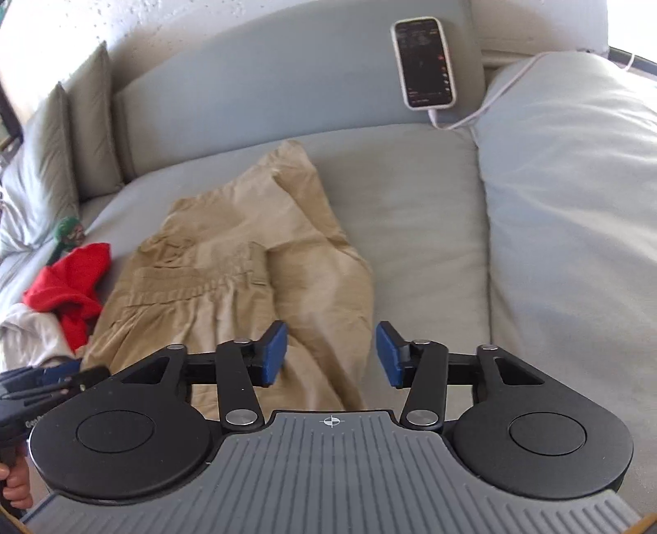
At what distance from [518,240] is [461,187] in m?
0.108

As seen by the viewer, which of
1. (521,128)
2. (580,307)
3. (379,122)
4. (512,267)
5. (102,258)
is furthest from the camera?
(379,122)

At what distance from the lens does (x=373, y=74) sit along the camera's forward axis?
1.419 feet

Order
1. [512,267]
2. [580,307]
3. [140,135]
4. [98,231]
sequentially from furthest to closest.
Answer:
1. [140,135]
2. [98,231]
3. [512,267]
4. [580,307]

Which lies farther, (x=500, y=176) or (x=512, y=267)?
(x=500, y=176)

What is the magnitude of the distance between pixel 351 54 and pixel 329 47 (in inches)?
1.64

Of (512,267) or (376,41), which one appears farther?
(376,41)

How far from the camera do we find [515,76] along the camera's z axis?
367mm

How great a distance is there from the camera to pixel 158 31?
54.5cm

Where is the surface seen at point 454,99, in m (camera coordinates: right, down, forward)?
(0.179, -0.247, 0.392)

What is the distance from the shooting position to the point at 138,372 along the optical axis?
6.9 centimetres

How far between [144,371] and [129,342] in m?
0.196

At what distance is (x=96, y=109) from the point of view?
0.588 meters

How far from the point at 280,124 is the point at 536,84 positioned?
45.0 cm

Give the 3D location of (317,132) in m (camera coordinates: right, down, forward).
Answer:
(-0.035, -0.233, 0.513)

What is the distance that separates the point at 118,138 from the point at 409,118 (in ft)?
2.655

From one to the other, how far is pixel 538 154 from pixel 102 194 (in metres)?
1.019

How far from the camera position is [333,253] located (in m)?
0.264

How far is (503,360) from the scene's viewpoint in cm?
7.9

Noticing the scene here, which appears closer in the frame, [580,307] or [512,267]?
[580,307]

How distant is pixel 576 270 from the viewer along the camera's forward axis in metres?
0.180

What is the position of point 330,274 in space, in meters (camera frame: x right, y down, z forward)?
(-0.005, 0.010, 0.247)

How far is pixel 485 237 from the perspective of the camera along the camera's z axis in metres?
0.281
